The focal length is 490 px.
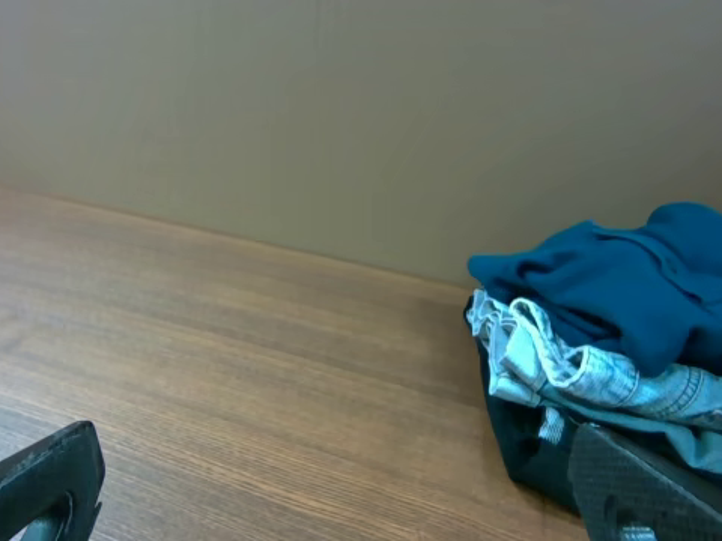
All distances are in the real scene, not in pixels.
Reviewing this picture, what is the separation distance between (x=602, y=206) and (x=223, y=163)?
1.526 ft

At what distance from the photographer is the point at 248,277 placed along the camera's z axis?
1.906ft

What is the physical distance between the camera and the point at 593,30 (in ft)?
1.560

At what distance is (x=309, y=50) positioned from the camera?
55.0 centimetres

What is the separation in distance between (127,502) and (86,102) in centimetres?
57.0

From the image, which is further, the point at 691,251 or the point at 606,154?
the point at 606,154

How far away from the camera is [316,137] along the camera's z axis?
593 millimetres

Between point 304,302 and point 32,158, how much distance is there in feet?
1.678

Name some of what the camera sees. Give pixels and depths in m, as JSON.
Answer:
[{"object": "shirt", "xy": [667, 286], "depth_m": 0.342}]

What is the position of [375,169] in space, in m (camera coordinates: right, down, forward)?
(0.017, -0.123, 0.592)

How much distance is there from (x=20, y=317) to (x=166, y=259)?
18.0 centimetres

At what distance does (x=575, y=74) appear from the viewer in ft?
1.628

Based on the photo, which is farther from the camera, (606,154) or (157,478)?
(606,154)

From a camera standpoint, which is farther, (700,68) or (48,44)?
(48,44)

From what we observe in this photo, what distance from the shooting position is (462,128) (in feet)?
1.793

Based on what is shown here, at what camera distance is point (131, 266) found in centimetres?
56.7

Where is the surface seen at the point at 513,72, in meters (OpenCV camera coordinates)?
(0.158, -0.206, 0.509)

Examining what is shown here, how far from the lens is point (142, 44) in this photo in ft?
1.957
